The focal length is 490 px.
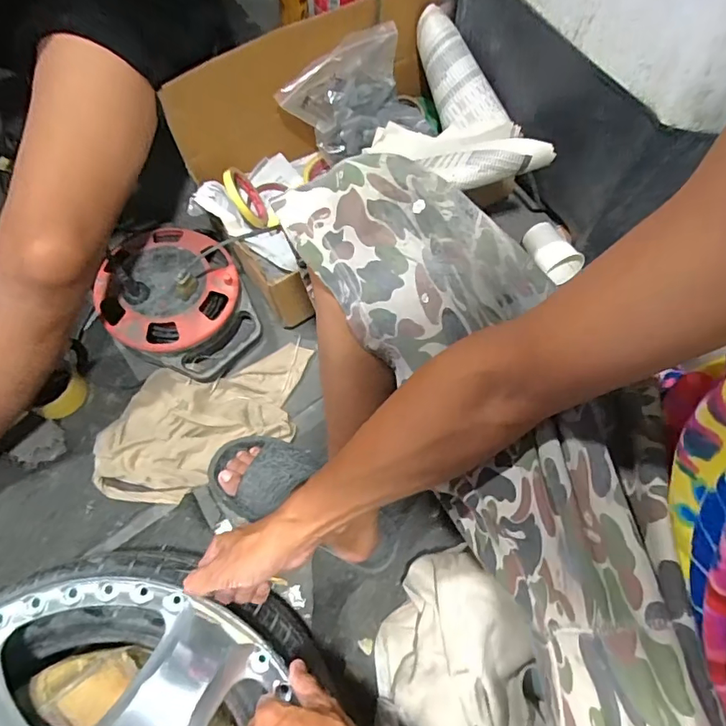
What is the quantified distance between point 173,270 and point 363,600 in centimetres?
54.1

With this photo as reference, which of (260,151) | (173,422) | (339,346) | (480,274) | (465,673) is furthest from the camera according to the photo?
(260,151)

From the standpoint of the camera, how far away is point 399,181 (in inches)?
14.50

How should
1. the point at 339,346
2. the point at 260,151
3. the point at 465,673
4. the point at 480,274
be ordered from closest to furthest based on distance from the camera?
1. the point at 480,274
2. the point at 339,346
3. the point at 465,673
4. the point at 260,151

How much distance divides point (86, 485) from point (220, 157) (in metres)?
0.526

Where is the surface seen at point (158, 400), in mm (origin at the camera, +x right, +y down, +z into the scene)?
(-299, 55, 726)

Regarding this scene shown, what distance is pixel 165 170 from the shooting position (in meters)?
0.813

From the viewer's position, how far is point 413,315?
390mm

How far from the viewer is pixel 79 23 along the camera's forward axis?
592 millimetres

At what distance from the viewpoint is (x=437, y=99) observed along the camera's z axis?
785 mm

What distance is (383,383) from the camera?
470 millimetres

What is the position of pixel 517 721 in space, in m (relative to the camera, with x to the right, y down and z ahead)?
(0.178, 0.410, 0.557)

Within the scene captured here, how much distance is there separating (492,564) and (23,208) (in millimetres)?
585

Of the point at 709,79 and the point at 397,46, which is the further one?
the point at 397,46

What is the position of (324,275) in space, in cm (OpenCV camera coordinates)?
(-3.1, -7.2, 40.5)

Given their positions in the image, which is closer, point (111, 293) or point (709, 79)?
point (709, 79)

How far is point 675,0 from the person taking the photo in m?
0.467

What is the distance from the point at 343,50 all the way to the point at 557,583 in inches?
28.24

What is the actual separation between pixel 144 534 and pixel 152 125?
21.36 inches

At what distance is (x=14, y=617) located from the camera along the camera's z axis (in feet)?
1.505

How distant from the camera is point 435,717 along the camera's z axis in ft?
1.826

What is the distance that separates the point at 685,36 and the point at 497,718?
0.735 m

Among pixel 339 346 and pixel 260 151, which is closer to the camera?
pixel 339 346
